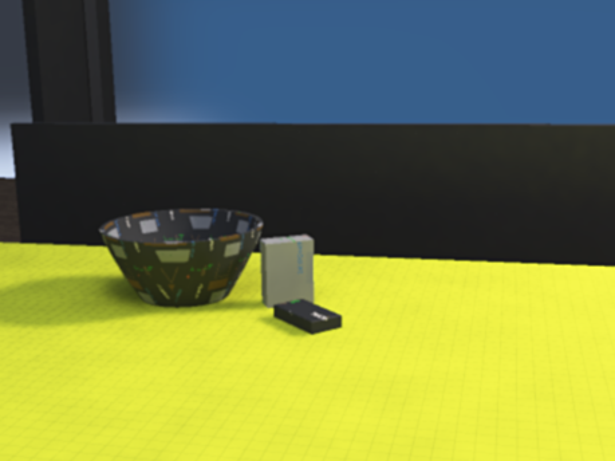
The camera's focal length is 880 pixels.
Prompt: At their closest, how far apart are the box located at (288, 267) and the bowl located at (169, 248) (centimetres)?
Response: 0.8

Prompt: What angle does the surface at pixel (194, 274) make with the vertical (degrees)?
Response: 27

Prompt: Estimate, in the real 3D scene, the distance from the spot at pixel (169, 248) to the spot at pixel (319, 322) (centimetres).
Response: 15.7

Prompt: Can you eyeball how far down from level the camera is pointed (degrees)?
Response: 13

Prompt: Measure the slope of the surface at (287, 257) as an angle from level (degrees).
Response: 90

